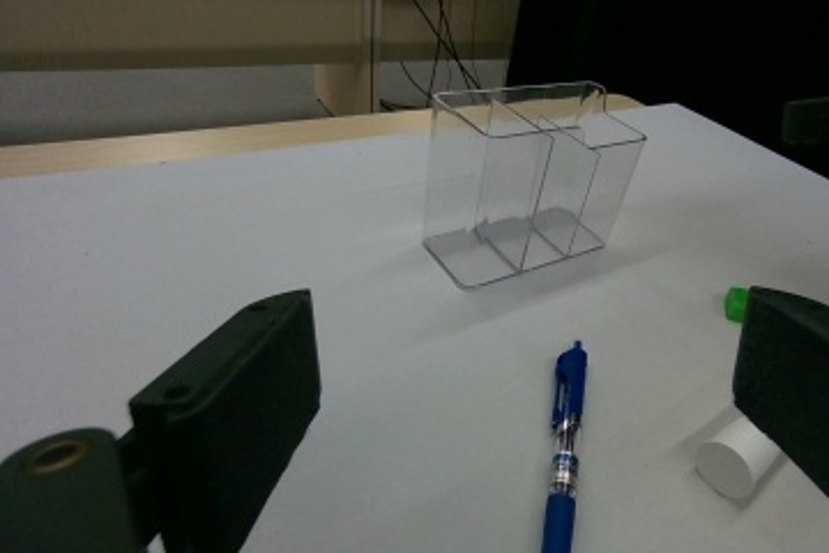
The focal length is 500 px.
In reality, the organiser is 13.1cm wide.
Given the organiser and the white cylinder, the farther one from the lens is the organiser.
From the viewpoint of this photo, the pen near x=572, y=362 is 26.1cm away.
